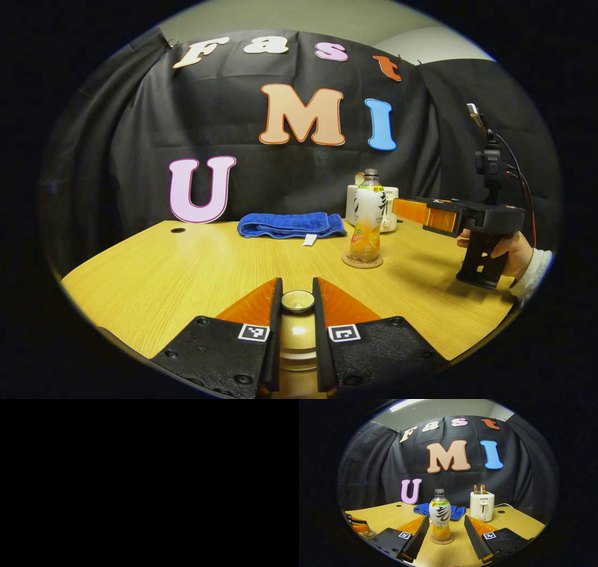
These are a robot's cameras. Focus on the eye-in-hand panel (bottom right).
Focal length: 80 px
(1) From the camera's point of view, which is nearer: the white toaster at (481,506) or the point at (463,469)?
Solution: white toaster at (481,506)
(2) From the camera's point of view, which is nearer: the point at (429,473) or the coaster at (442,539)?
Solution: coaster at (442,539)
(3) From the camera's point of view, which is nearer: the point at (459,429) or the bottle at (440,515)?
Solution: bottle at (440,515)
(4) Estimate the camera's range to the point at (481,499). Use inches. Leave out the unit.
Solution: 12.9
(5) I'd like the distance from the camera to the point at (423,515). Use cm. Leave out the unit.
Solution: 43.9
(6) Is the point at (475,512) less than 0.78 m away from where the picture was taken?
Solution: Yes.
